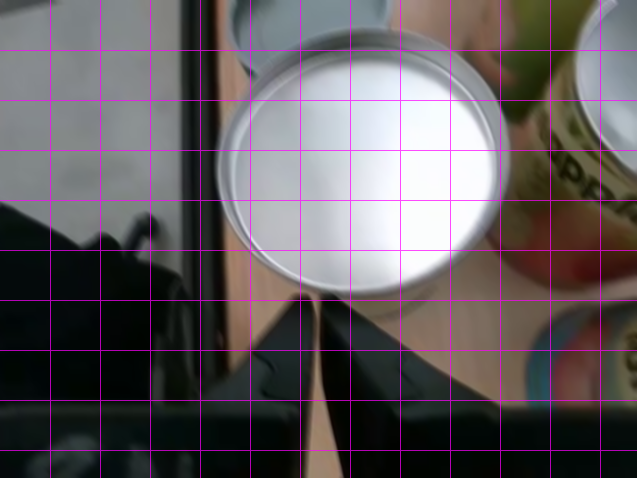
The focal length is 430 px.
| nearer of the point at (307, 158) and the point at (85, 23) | the point at (307, 158) |
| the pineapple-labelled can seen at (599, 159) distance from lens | 100 mm |
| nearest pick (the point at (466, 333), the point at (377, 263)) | the point at (377, 263) |
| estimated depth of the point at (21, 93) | 1269 mm |
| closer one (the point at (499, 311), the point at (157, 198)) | the point at (499, 311) |
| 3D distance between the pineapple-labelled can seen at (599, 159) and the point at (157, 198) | 1106 mm |
